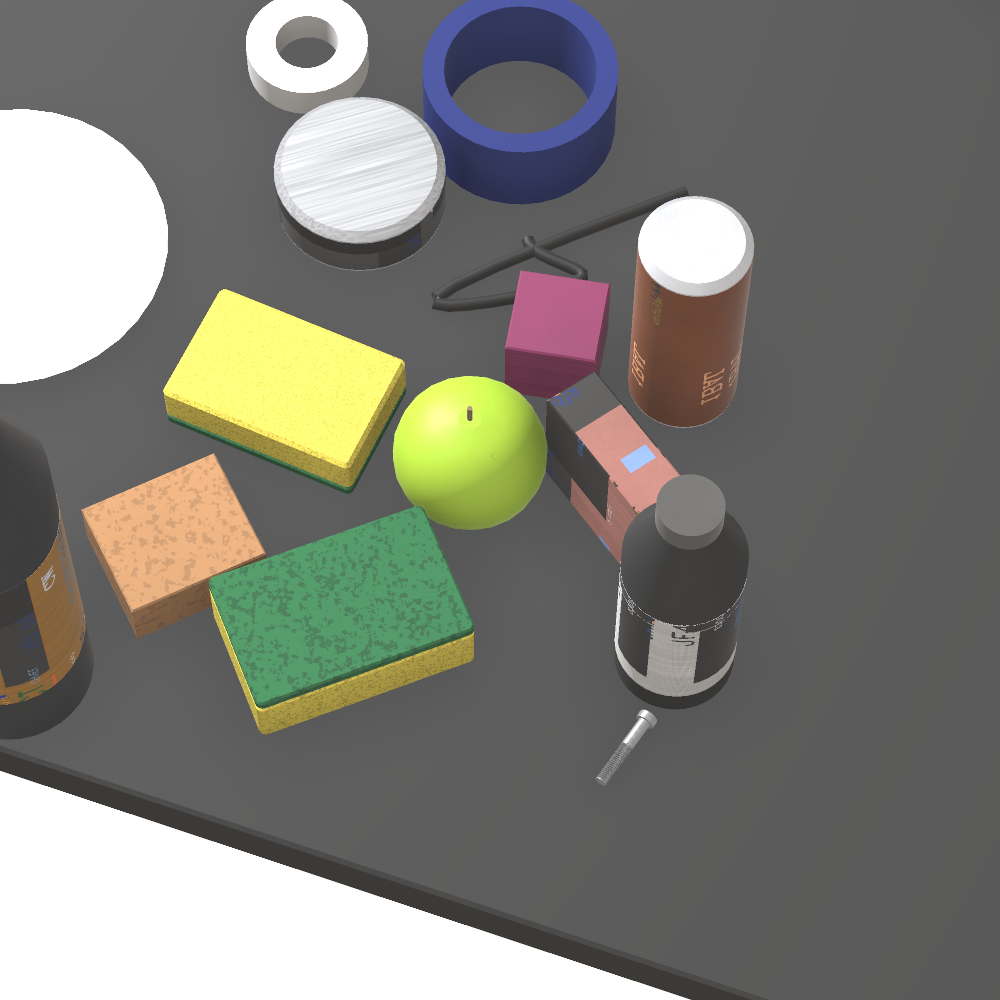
Euclidean distance the can at 689,310 to pixel 634,56: 0.25m
the bottle at 680,595 depth from viewpoint: 1.54m
range to pixel 618,766: 1.62m
the can at 689,310 camera range: 1.60m
